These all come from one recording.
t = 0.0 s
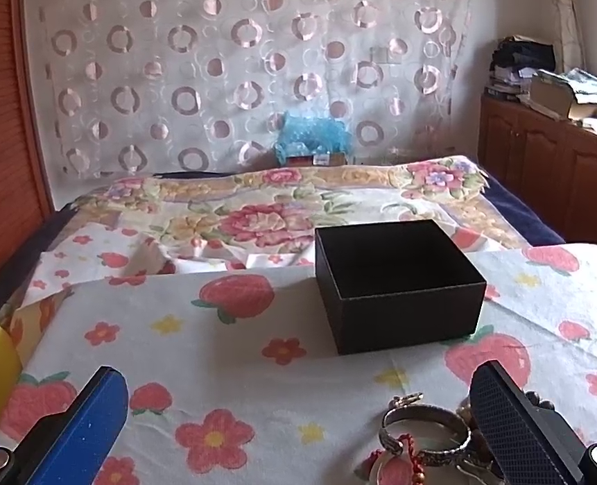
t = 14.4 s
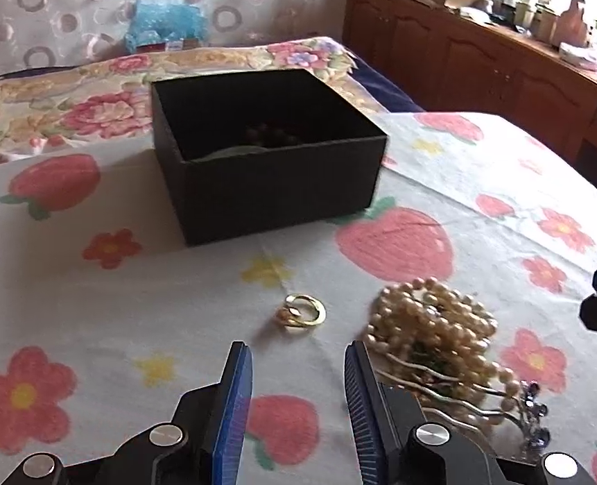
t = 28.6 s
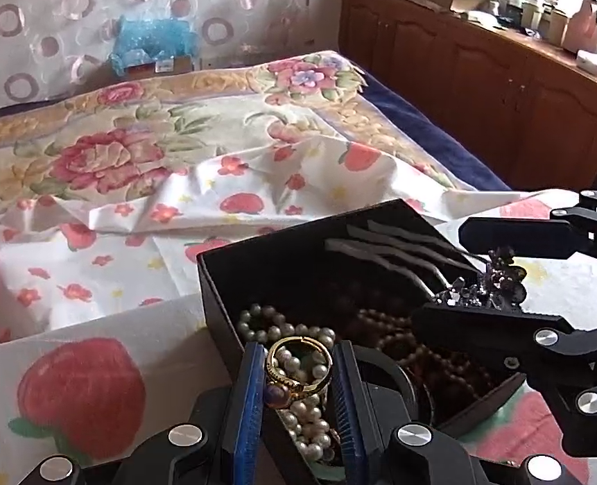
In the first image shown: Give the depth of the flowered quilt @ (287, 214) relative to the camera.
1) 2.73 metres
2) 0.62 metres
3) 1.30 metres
3
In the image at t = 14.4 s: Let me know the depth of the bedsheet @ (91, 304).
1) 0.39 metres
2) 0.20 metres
2
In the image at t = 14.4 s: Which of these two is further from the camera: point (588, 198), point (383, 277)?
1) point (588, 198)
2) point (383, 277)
1
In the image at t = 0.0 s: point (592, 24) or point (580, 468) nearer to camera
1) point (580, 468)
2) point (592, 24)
1
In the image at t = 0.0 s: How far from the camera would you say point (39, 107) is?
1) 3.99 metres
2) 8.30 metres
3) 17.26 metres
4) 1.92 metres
4
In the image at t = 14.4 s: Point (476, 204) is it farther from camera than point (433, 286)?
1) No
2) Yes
2
